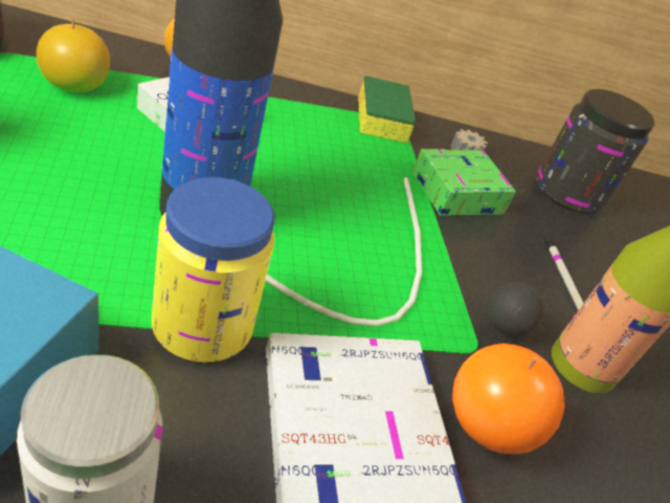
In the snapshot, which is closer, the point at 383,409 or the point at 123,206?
the point at 383,409

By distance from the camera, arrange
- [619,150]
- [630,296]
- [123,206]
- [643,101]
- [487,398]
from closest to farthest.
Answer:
[487,398] < [630,296] < [123,206] < [619,150] < [643,101]

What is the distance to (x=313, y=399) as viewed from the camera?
1.415 feet

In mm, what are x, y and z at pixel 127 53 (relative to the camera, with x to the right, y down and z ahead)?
(-244, -232, 746)

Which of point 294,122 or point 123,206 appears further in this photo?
point 294,122

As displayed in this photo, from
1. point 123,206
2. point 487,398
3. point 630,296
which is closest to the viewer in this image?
point 487,398

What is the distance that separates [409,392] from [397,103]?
405 millimetres

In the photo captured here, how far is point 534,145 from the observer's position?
2.728ft

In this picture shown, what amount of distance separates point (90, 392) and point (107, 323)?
0.162 meters

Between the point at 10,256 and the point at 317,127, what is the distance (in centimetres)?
40.1

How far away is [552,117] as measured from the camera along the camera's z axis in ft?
3.423

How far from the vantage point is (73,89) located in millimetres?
638

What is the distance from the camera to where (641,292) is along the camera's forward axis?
45.9 cm

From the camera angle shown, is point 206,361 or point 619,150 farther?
point 619,150

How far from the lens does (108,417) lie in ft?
0.964

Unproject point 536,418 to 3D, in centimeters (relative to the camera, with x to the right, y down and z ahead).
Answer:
(13.1, 10.9, 41.5)

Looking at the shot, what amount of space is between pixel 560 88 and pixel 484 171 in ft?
1.379

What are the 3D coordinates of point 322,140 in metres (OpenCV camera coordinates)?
(-0.013, -0.123, 0.708)

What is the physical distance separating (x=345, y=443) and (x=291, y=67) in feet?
2.419

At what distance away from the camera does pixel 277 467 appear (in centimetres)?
39.6

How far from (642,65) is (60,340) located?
937 mm

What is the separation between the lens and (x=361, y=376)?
45.6 cm

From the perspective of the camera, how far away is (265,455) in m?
0.411
